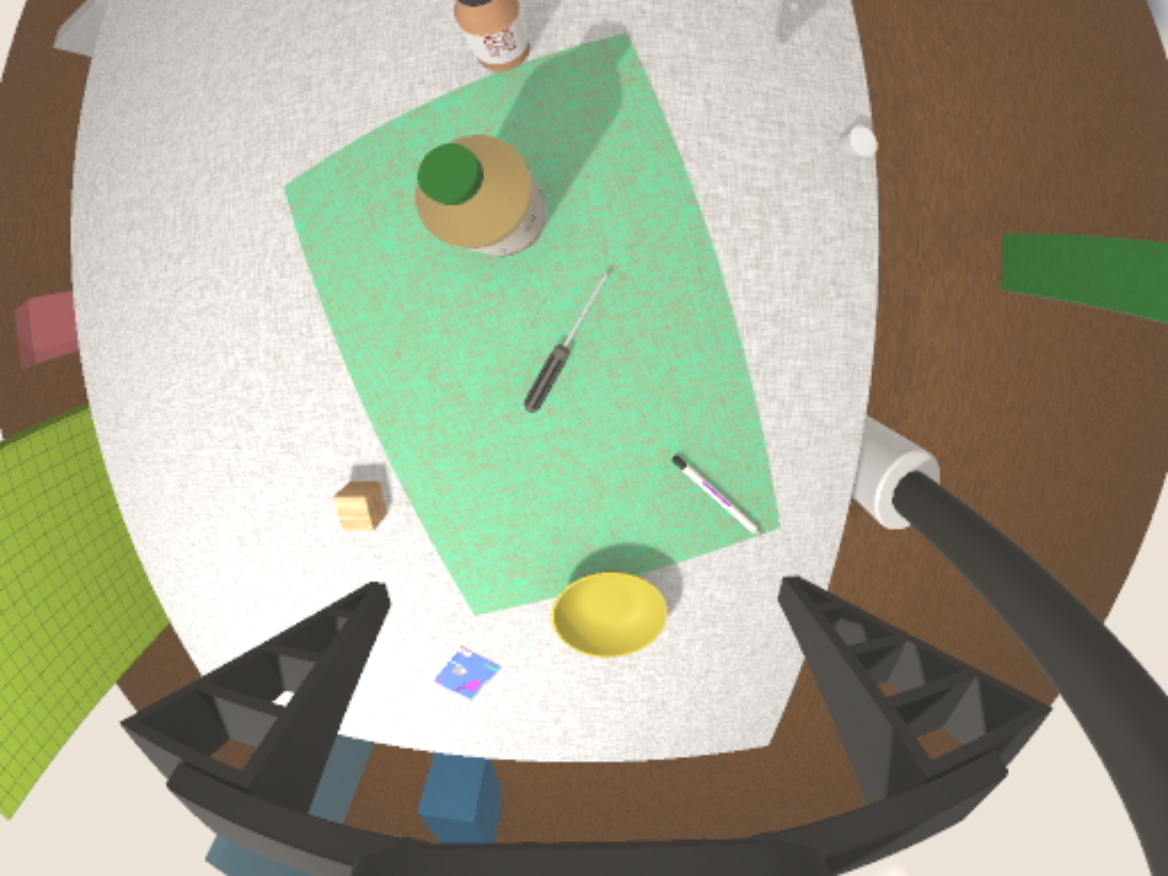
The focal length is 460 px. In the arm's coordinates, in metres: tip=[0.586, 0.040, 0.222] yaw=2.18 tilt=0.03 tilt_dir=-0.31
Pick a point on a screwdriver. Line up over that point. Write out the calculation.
Screwdriver: pixel (555, 361)
Spot straight below the gripper: (588, 368)
Error right in the picture ≈ -0.026 m
Error up in the picture ≈ 0.008 m
Picture right, in the arm's axes = (cos(yaw), sin(yaw)) = (cos(2.18), sin(2.18)) = (-0.572, 0.820)
Picture up, in the arm's axes = (-sin(yaw), cos(yaw)) = (-0.820, -0.572)
Move = error right · picture right + error up · picture up = -0.026 · (-0.572, 0.820) + 0.008 · (-0.820, -0.572) = (0.008, -0.026) m
Target = tip + move = (0.586, 0.040) + (0.008, -0.026) = (0.594, 0.014) m
Length of the move = √(0.008² + (-0.026)²) = 0.027 m
Lined up already (within 0.02 m)? 0.027 ≥ 0.02, so no
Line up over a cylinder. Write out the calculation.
Cylinder: pixel (858, 142)
Spot straight below the gripper: (588, 368)
Error right in the picture ≈ 0.226 m
Error up in the picture ≈ 0.205 m
Picture right, in the arm's axes = (cos(yaw), sin(yaw)) = (cos(2.18), sin(2.18)) = (-0.572, 0.820)
Picture up, in the arm's axes = (-sin(yaw), cos(yaw)) = (-0.820, -0.572)
Move = error right · picture right + error up · picture up = 0.226 · (-0.572, 0.820) + 0.205 · (-0.820, -0.572) = (-0.297, 0.068) m
Target = tip + move = (0.586, 0.040) + (-0.297, 0.068) = (0.289, 0.108) m
Length of the move = √((-0.297)² + 0.068²) = 0.305 m
Lined up already (within 0.02 m)? 0.305 ≥ 0.02, so no
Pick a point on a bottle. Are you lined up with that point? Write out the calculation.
Bottle: pixel (489, 201)
Spot straight below the gripper: (588, 368)
Error right in the picture ≈ -0.051 m
Error up in the picture ≈ 0.115 m
Picture right, in the arm's axes = (cos(yaw), sin(yaw)) = (cos(2.18), sin(2.18)) = (-0.572, 0.820)
Picture up, in the arm's axes = (-sin(yaw), cos(yaw)) = (-0.820, -0.572)
Move = error right · picture right + error up · picture up = -0.051 · (-0.572, 0.820) + 0.115 · (-0.820, -0.572) = (-0.065, -0.108) m
Target = tip + move = (0.586, 0.040) + (-0.065, -0.108) = (0.521, -0.068) m
Length of the move = √((-0.065)² + (-0.108)²) = 0.126 m
Lined up (within 0.02 m)? 0.126 ≥ 0.02, so no
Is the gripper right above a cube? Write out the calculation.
Cube: pixel (361, 505)
Spot straight below the gripper: (588, 368)
Error right in the picture ≈ -0.204 m
Error up in the picture ≈ -0.110 m
Picture right, in the arm's axes = (cos(yaw), sin(yaw)) = (cos(2.18), sin(2.18)) = (-0.572, 0.820)
Picture up, in the arm's axes = (-sin(yaw), cos(yaw)) = (-0.820, -0.572)
Move = error right · picture right + error up · picture up = -0.204 · (-0.572, 0.820) + (-0.110) · (-0.820, -0.572) = (0.207, -0.104) m
Target = tip + move = (0.586, 0.040) + (0.207, -0.104) = (0.793, -0.064) m
Length of the move = √(0.207² + (-0.104)²) = 0.232 m
Lined up (within 0.02 m)? 0.232 ≥ 0.02, so no
